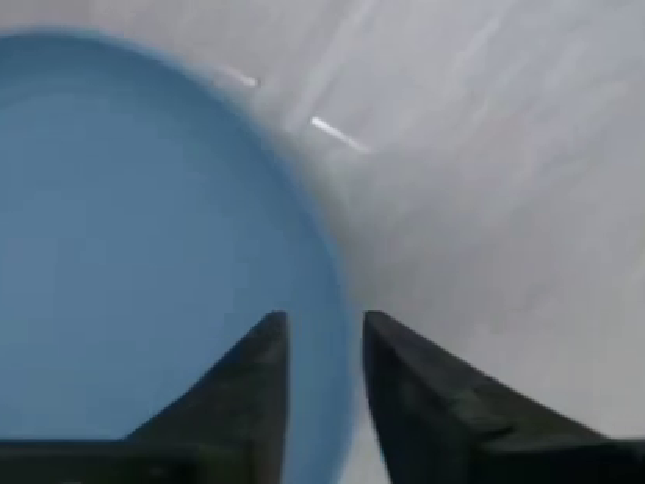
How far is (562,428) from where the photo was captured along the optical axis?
0.203 feet

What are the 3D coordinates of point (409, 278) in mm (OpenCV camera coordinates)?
(30, 13, 181)

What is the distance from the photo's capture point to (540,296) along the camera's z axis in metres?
0.179

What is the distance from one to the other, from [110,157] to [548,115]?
0.484 ft

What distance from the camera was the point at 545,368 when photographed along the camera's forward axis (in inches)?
7.15

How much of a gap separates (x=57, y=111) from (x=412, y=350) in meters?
0.150

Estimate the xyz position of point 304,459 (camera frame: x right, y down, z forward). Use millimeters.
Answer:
(-6, 74, 171)

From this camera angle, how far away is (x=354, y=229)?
18.1 cm

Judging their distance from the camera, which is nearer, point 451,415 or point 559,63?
point 451,415

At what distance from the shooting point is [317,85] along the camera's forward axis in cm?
17.6

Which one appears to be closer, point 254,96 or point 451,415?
point 451,415

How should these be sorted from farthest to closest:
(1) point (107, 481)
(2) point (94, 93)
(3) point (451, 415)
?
(2) point (94, 93), (3) point (451, 415), (1) point (107, 481)

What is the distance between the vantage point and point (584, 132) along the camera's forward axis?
17.2 centimetres

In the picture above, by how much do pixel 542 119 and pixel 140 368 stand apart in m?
0.163

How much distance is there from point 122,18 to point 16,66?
4.1cm

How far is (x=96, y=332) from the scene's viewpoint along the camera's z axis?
179 millimetres

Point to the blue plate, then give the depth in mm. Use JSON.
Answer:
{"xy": [55, 245], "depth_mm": 176}

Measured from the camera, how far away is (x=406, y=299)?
0.182m
